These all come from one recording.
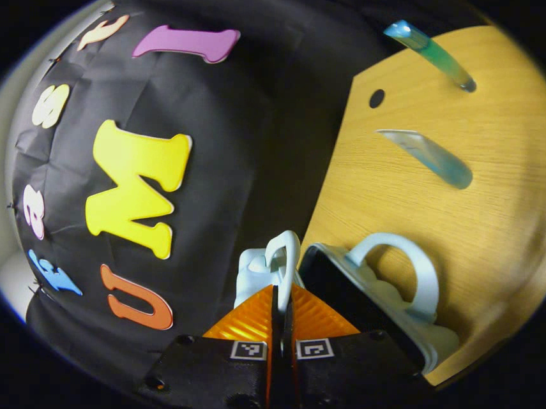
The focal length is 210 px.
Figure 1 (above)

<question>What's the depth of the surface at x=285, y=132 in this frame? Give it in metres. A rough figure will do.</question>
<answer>approximately 0.46 metres</answer>
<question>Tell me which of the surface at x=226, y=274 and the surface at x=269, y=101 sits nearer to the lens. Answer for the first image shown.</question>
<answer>the surface at x=269, y=101</answer>
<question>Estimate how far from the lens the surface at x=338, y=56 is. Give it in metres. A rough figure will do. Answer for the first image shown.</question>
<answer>approximately 0.41 metres</answer>
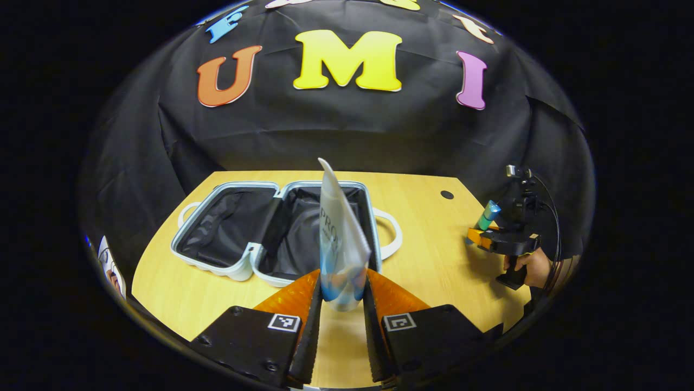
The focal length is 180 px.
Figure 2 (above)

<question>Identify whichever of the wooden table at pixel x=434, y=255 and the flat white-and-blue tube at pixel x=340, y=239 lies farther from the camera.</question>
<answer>the wooden table</answer>
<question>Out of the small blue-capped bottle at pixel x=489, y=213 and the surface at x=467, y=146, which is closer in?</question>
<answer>the small blue-capped bottle at pixel x=489, y=213</answer>
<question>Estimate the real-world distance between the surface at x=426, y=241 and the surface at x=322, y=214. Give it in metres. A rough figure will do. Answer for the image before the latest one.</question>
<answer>approximately 0.29 metres</answer>
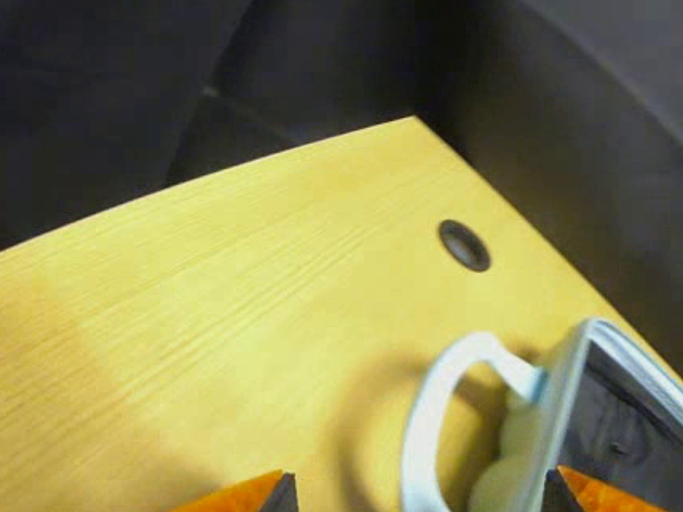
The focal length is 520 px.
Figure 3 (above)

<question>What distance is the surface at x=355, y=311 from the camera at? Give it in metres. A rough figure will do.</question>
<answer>approximately 0.28 metres</answer>
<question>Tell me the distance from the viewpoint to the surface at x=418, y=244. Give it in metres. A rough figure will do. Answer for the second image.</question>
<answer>approximately 0.38 metres</answer>
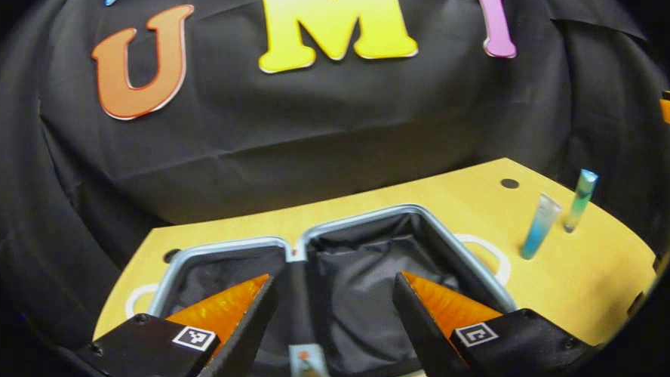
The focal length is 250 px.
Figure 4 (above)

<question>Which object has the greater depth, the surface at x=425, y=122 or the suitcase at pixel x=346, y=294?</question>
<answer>the surface at x=425, y=122</answer>
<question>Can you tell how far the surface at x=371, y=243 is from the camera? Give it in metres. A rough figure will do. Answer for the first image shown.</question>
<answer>approximately 0.24 metres</answer>
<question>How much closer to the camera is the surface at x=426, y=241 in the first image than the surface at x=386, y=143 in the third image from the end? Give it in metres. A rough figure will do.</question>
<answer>0.37 metres</answer>
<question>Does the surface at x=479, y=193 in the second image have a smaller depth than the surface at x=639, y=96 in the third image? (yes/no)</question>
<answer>no</answer>
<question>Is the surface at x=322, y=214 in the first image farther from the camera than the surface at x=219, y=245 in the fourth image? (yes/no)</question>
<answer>yes</answer>
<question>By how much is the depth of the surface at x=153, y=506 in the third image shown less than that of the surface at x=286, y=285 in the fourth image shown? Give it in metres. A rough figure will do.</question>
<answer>0.14 metres</answer>
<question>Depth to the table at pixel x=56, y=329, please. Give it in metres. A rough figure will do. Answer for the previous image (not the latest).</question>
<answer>approximately 0.18 metres</answer>
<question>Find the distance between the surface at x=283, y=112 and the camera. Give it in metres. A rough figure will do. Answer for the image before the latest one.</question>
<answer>approximately 0.61 metres</answer>
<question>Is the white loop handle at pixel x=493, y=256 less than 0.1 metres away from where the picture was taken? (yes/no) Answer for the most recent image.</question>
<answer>no</answer>
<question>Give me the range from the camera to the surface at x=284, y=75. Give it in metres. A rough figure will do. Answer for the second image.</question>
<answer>approximately 0.41 metres</answer>
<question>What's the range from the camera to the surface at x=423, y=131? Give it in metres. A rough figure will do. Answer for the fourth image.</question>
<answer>approximately 0.54 metres</answer>
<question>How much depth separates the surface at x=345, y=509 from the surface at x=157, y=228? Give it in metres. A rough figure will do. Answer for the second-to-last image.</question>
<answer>approximately 0.06 metres</answer>
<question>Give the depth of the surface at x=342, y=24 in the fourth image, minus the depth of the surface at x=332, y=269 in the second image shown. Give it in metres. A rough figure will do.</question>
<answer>0.30 metres</answer>
